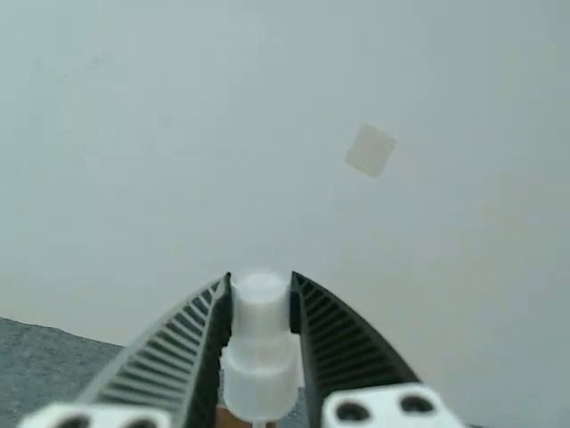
depth of the spot at <271, 192>: 20.8 inches
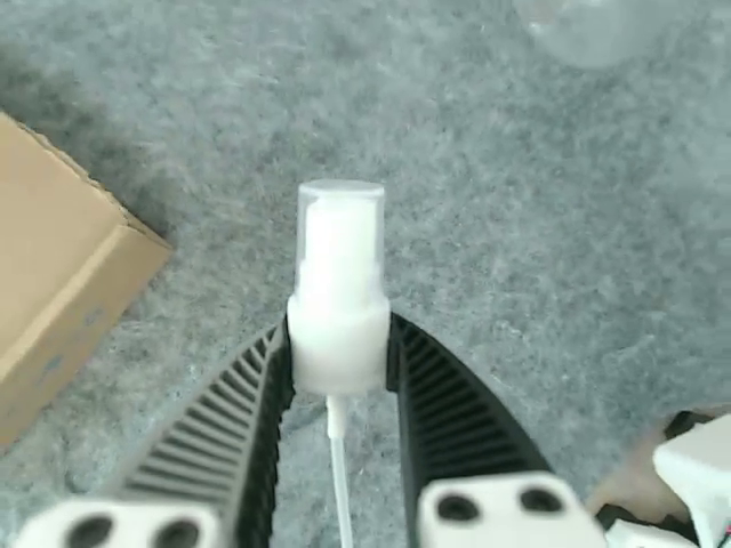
depth of the spot at <230, 451>: 3.3 inches
